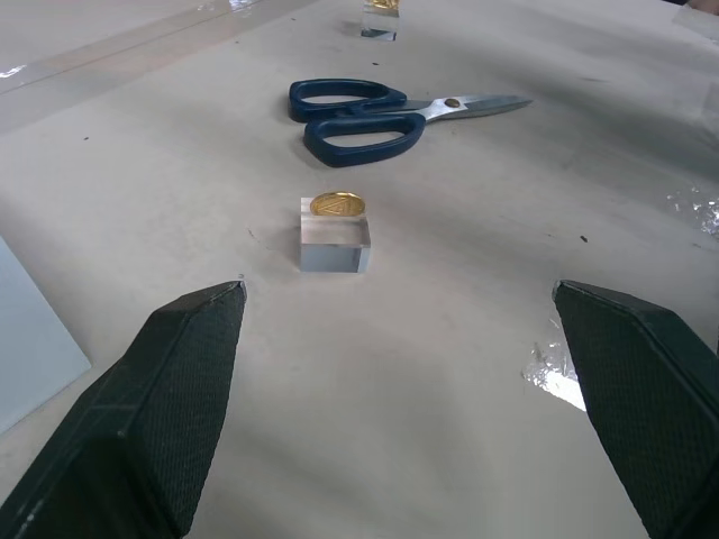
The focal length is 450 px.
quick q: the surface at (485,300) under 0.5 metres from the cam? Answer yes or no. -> yes
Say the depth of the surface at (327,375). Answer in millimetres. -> 159 millimetres
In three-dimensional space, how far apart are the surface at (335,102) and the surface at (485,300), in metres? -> 0.158 metres
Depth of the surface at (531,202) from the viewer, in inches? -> 9.6 inches
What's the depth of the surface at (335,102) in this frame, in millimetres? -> 273 millimetres
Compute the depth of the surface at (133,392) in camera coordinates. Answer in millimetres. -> 60 millimetres
